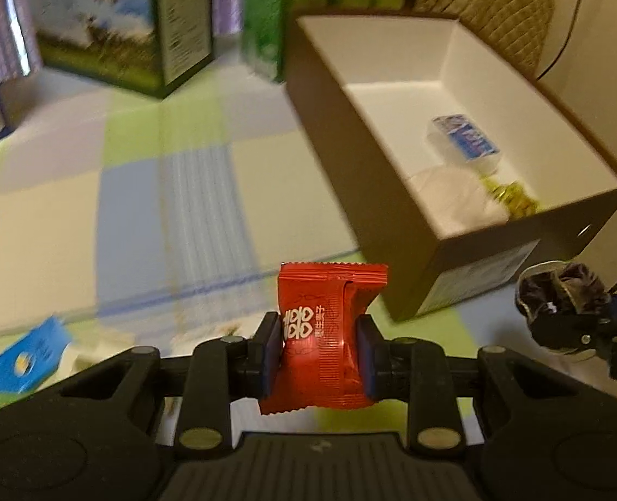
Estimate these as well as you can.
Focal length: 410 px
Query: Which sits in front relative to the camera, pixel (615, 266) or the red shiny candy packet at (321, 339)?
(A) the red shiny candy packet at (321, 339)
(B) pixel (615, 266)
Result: A
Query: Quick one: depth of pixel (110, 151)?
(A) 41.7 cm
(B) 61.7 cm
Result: A
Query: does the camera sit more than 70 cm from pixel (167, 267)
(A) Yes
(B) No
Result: B
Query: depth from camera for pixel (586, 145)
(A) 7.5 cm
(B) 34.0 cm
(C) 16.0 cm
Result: B
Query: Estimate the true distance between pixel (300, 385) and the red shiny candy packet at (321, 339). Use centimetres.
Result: 1.9 cm
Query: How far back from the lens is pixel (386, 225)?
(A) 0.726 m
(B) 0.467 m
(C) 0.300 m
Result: C
